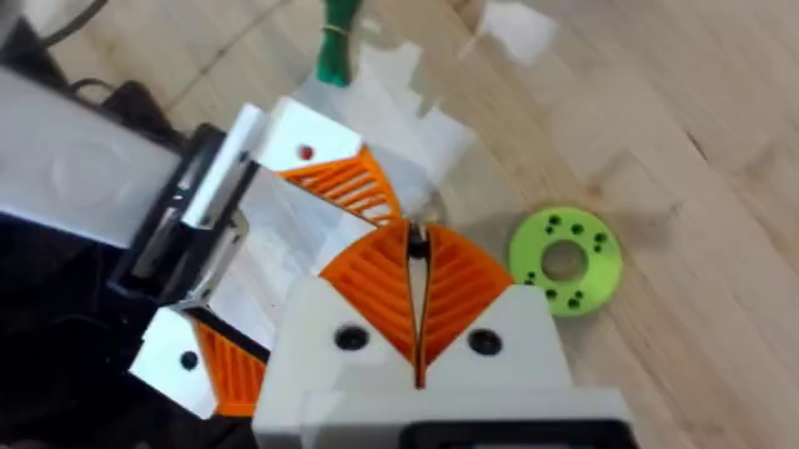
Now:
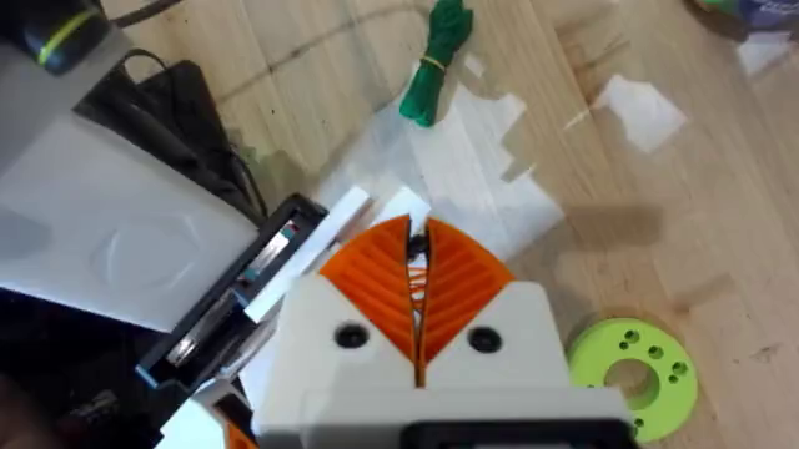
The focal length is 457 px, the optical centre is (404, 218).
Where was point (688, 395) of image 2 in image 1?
[615, 261]
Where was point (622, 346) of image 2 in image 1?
[548, 230]
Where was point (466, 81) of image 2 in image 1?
[368, 40]
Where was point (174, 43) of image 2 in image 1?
[116, 68]
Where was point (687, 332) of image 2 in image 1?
[602, 206]
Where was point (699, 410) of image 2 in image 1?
[630, 273]
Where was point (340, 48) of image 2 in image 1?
[257, 39]
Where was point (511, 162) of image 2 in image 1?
[421, 100]
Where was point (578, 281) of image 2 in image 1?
[501, 187]
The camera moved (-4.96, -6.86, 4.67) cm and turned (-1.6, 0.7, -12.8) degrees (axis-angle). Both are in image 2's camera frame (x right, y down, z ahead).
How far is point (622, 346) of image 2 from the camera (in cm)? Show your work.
In image 1: (548, 230)
Lens distortion: small
Corrected for the turn = (548, 230) rotated by (1.6, -0.7, 12.8) degrees = (537, 248)
Shift in y = 248 − 346 = -98 px
Pixels from centre = 248 − 218 = 30 px
Depth = (focal length × move down − pixels from centre × move ahead) ÷ shift = (457 × (-6.86) − 30 × 4.67) ÷ (-98) = (-3135.02 − 140.1) ÷ (-98) = -3275.12 ÷ (-98) = 33.4 cm
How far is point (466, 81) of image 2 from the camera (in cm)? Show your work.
In image 1: (368, 40)
Lens distortion: small
Corrected for the turn = (368, 40) rotated by (1.6, -0.7, 12.8) degrees = (404, 21)
Shift in x = 404 − 466 = -62 px
Pixels from centre = 404 − 404 = 0 px
Depth = (focal length × move right − pixels from centre × move ahead) ÷ shift = (457 × (-4.96) − 0 × 4.67) ÷ (-62) = (-2266.72 − 0) ÷ (-62) = -2266.72 ÷ (-62) = 36.6 cm
